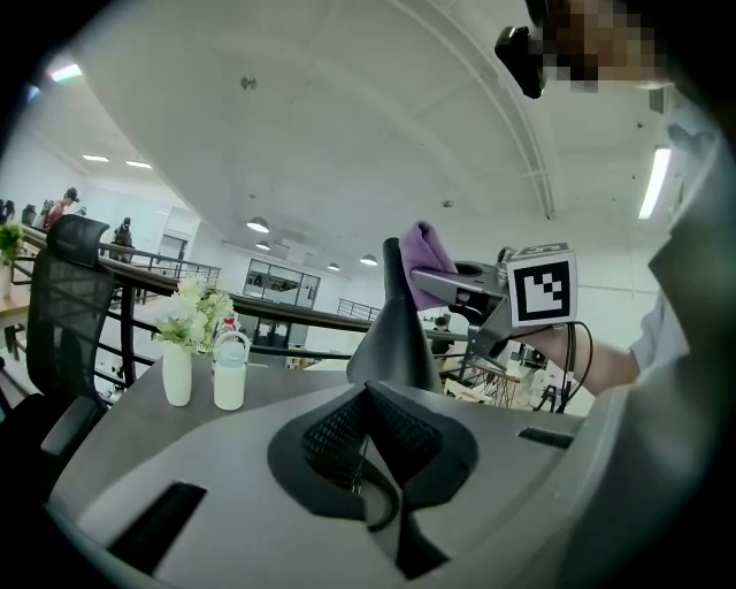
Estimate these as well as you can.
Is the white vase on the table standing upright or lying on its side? Standing upright
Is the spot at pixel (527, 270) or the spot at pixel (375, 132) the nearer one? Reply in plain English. The spot at pixel (527, 270) is closer.
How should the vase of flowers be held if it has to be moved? Gently, upright, by its body
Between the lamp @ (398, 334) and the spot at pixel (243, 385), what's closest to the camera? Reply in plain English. The lamp @ (398, 334), I think.
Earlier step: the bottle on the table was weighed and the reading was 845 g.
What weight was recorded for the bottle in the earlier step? 845 g
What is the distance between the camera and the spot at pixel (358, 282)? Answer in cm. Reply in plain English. About 746.7 centimetres.
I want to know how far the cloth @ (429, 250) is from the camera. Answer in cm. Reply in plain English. Its depth is about 21.1 centimetres.
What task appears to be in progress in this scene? A person appears to be using a hand-held gripper to wipe a dark cone-shaped object with a purple cloth.
